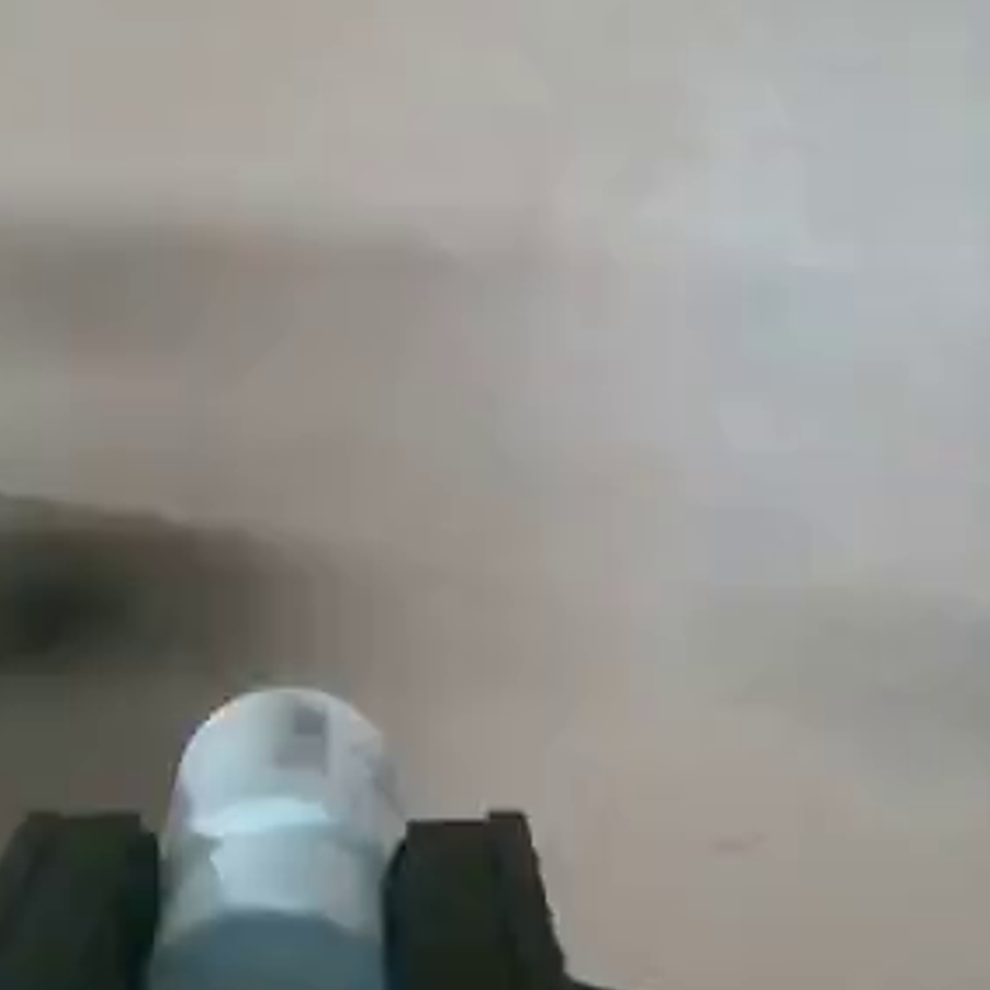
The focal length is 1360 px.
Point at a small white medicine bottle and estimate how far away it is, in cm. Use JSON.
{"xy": [288, 788], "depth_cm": 13.6}
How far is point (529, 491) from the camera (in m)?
0.319
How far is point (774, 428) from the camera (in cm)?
31.5
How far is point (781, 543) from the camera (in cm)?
31.9
